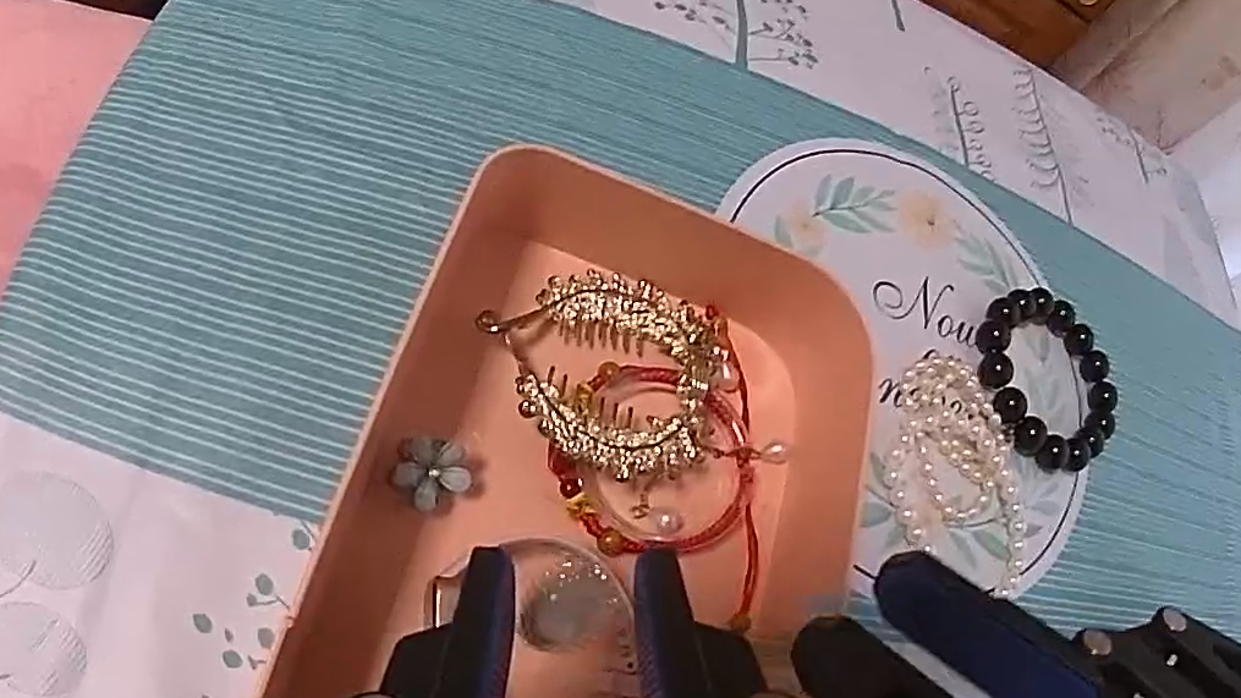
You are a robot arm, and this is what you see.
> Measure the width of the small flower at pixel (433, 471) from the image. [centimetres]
2.2 cm
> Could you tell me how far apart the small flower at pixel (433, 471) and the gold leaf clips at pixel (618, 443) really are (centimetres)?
5.3 cm
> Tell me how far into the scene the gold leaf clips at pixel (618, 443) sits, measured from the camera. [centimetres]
21.3 cm
